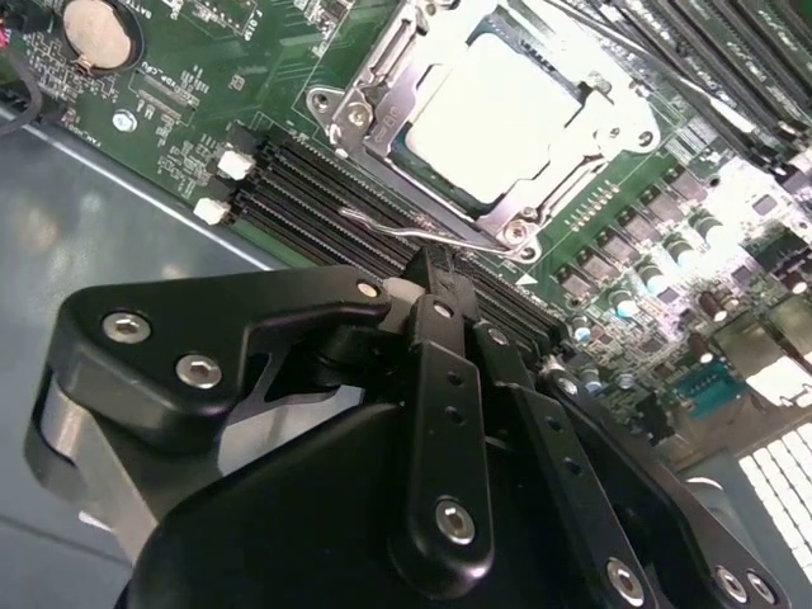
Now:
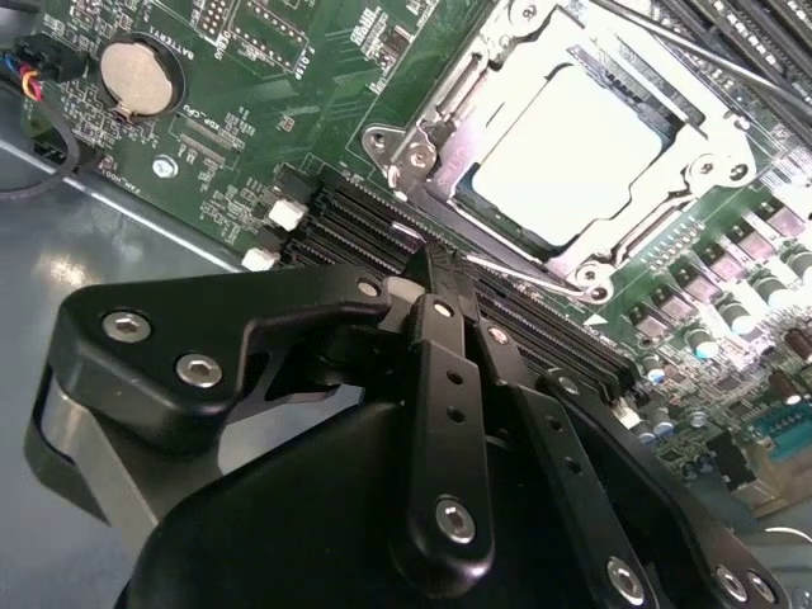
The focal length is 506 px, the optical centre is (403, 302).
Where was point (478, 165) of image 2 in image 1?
[411, 124]
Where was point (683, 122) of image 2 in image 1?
[591, 88]
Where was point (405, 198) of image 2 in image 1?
[345, 155]
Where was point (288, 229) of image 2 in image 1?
[237, 179]
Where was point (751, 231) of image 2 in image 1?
[659, 194]
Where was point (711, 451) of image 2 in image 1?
[639, 412]
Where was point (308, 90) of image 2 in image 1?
[257, 51]
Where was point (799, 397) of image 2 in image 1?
[713, 357]
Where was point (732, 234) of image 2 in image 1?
[644, 198]
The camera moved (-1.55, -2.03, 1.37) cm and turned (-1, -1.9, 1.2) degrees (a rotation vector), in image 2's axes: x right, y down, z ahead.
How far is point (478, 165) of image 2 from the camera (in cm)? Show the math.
In image 1: (411, 124)
Lens distortion: small
With the camera's turn undone = (411, 124) rotated by (1, 1.9, -1.2) degrees = (424, 114)
Shift in x = 424 - 478 = -54 px
Pixels from centre = 424 - 403 = 21 px
Depth = (focal length × move right - pixels from centre × move ahead) / shift = (506 × (-1.55) - 21 × 1.37) / (-54) = (-784.3 - 28.77) / (-54) = -813.07 / (-54) = 15.1 cm
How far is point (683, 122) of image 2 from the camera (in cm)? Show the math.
In image 1: (591, 88)
Lens distortion: small
With the camera's turn undone = (591, 88) rotated by (1, 1.9, -1.2) degrees = (607, 70)
Shift in x = 607 - 683 = -76 px
Pixels from centre = 607 - 403 = 204 px
Depth = (focal length × move right - pixels from centre × move ahead) / shift = (506 × (-1.55) - 204 × 1.37) / (-76) = (-784.3 - 279.48) / (-76) = -1063.78 / (-76) = 14.0 cm
